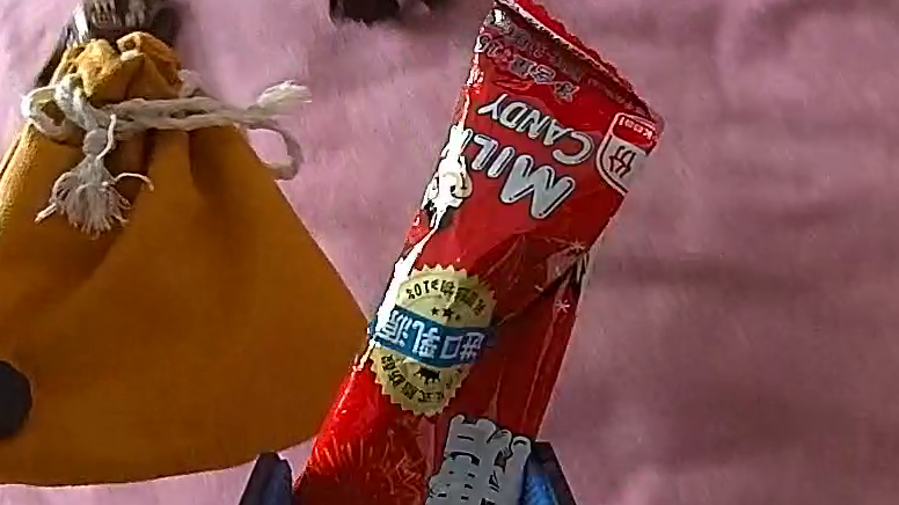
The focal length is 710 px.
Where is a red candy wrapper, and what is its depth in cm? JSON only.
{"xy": [407, 496], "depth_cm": 11.4}
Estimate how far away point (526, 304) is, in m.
0.110
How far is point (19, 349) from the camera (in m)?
0.157
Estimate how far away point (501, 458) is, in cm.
11.3
